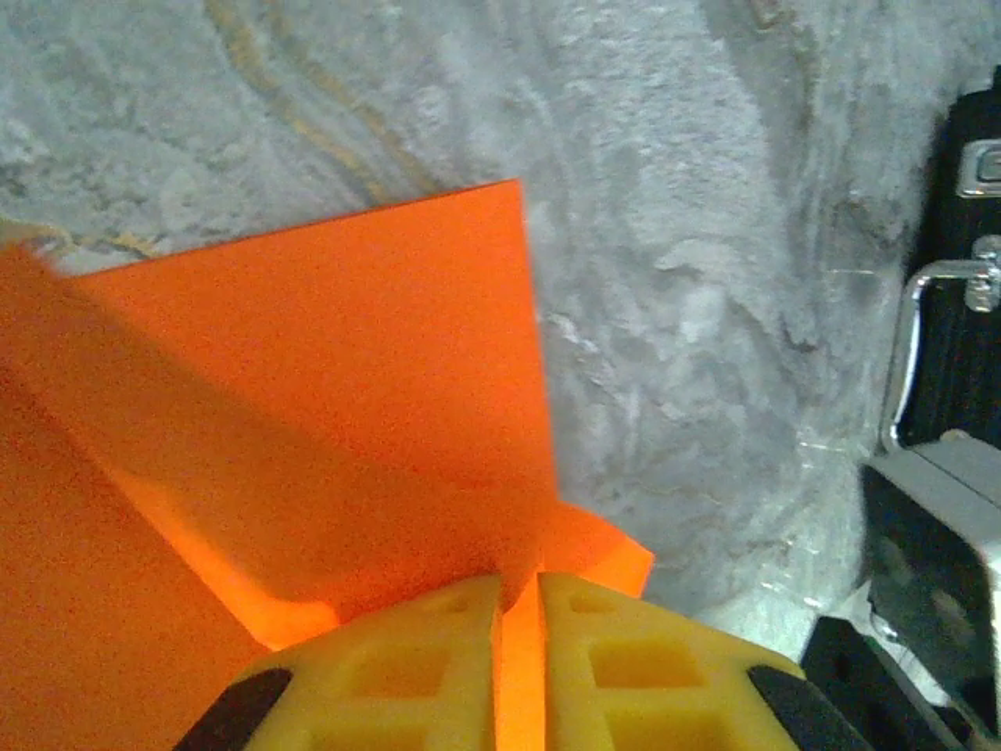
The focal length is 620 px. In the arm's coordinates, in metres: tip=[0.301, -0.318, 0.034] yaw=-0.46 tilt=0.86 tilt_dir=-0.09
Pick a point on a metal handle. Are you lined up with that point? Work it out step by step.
Metal handle: at (967, 273)
Where the gripper would land if it went straight down: (438, 568)
Gap right in the image ~ 0.303 m
Gap up in the image ~ 0.050 m
Image right, in the arm's axes = (cos(yaw), sin(yaw)) = (cos(-0.46), sin(-0.46)) = (0.896, -0.444)
Image up, in the arm's axes = (-sin(yaw), cos(yaw)) = (0.444, 0.896)
Move = gap right * image right + gap up * image up = 0.303 * (0.896, -0.444) + 0.050 * (0.444, 0.896) = (0.294, -0.090) m
Goal = tip + move = (0.301, -0.318) + (0.294, -0.090) = (0.595, -0.408) m
Distance to move = sqrt(0.294**2 + (-0.090)**2) = 0.307 m
Lined up (within 0.02 m)? 0.307 >= 0.02, so no
